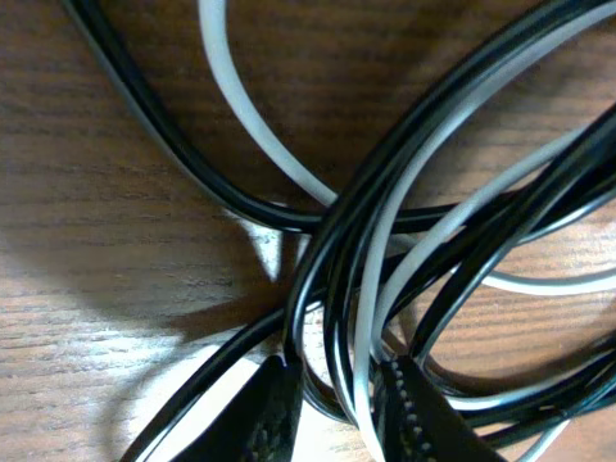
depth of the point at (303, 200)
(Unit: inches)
About 3.2 inches from the camera.

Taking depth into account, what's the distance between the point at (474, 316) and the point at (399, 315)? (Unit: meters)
Roughly 0.024 meters in a straight line.

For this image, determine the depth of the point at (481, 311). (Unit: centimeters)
The depth is 10.8 centimeters.

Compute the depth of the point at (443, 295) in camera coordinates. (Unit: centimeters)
The depth is 8.9 centimeters.

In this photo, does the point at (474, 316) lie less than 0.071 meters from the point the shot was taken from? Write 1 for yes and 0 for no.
0

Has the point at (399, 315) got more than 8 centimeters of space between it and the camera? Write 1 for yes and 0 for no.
1

